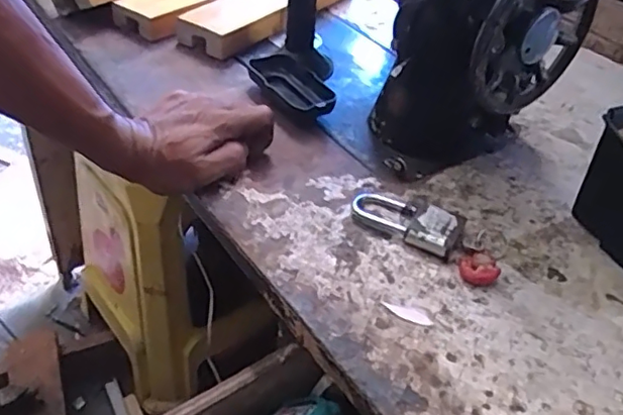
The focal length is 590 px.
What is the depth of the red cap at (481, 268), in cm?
44.5
